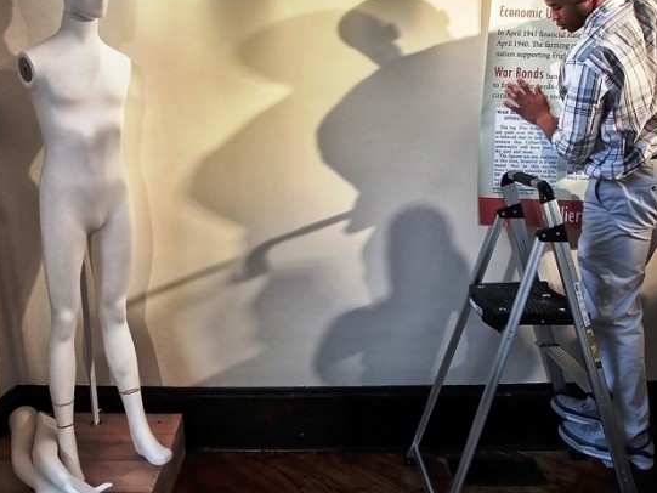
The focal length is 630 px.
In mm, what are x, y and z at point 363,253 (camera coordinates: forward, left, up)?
(2295, -128, -24)

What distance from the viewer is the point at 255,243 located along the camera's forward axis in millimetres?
2257

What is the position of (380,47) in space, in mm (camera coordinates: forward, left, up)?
(2135, -179, 681)

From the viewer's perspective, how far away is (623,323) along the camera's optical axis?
6.81 feet

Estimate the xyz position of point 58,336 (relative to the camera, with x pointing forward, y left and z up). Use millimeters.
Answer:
(1848, 794, -266)

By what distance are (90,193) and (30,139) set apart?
56 centimetres

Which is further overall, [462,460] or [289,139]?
[289,139]

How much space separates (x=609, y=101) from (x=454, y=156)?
544 mm

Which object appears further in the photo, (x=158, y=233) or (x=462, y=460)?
(x=158, y=233)

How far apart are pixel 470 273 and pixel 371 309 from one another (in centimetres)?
39

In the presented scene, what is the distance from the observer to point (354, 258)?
7.53ft

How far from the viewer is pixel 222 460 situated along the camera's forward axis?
2356mm

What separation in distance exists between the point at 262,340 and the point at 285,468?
18.5 inches

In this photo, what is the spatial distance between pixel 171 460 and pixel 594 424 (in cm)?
146

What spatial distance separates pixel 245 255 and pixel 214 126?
469 mm

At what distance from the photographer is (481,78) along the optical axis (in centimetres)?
218

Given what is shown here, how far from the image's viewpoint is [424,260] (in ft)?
7.61

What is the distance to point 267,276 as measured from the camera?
2.29 m

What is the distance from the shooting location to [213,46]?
209cm

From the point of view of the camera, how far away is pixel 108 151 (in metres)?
1.78

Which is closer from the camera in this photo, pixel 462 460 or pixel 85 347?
pixel 462 460
